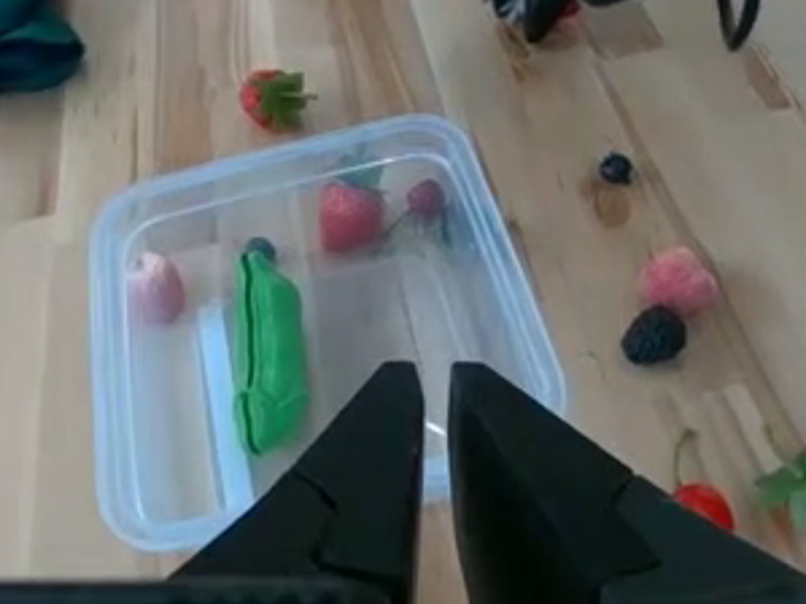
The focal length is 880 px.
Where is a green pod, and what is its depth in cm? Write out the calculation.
Position in the image: (268, 346)
Endpoints: (234, 348), (304, 344)
Span in pixels = √((304 - 234)² + (348 - 344)²) = 70 px
True span ≈ 3.2 cm
Depth = focal length × true span / span in pixels = 880 × 3.2 / 70 = 40.2 cm
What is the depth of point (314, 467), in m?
0.075
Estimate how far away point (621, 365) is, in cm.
38.9
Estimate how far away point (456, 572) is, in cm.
33.3
